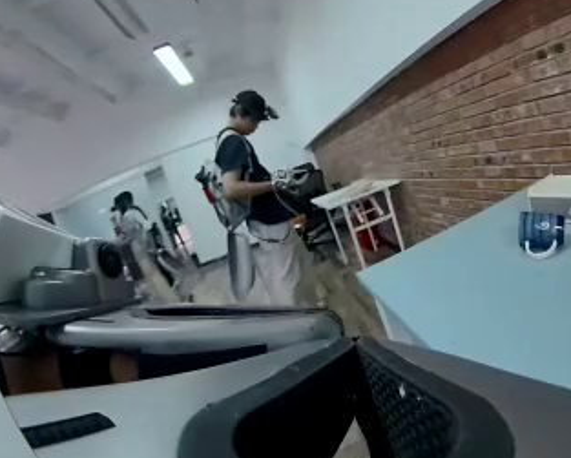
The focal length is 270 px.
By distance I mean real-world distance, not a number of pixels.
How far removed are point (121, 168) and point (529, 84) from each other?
550.4 centimetres

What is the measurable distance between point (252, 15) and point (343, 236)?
115.23 inches

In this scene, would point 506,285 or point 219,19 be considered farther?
point 219,19

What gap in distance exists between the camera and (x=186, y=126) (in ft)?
14.966

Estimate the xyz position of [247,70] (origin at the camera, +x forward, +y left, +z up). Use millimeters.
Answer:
(4406, 759, 2704)

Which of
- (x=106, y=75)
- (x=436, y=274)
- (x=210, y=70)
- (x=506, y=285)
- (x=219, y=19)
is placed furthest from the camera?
(x=210, y=70)

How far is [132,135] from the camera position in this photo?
454.9 centimetres

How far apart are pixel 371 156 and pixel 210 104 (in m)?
3.386

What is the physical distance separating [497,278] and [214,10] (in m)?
3.581

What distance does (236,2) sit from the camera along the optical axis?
2.580 m

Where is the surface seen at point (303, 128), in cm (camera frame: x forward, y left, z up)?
(381.4, -22.8, 143.7)

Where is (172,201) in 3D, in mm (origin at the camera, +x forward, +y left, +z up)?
(4800, 1970, 447)

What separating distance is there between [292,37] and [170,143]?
2824 mm

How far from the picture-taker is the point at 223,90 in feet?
14.648

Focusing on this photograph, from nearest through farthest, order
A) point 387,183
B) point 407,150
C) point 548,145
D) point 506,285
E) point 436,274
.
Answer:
1. point 506,285
2. point 436,274
3. point 548,145
4. point 407,150
5. point 387,183

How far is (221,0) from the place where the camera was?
8.146ft

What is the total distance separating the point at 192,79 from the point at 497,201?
13.664ft

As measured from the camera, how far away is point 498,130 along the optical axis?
2.747 ft

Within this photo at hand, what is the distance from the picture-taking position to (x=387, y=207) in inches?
76.85

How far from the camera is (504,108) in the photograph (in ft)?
2.525

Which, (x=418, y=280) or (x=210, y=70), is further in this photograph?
(x=210, y=70)

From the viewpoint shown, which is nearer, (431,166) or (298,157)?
(431,166)

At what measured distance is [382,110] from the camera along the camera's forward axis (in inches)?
68.37
